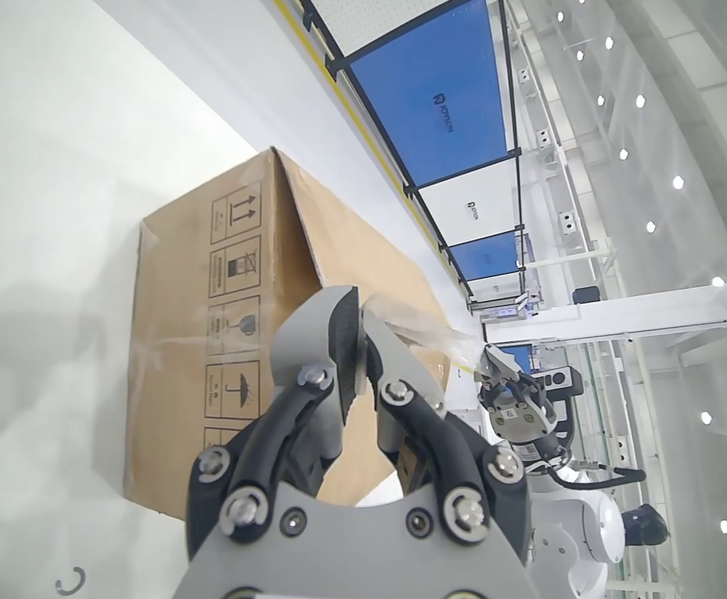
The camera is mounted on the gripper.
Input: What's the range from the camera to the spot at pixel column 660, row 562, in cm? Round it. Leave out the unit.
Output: 404
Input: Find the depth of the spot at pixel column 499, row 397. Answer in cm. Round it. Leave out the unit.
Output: 39
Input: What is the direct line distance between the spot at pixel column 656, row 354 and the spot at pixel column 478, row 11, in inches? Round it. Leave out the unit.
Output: 232
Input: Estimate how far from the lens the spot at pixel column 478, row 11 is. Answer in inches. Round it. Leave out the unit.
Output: 70
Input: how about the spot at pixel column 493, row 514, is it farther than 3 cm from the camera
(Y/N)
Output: Y
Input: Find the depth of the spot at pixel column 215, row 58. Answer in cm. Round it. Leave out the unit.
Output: 120
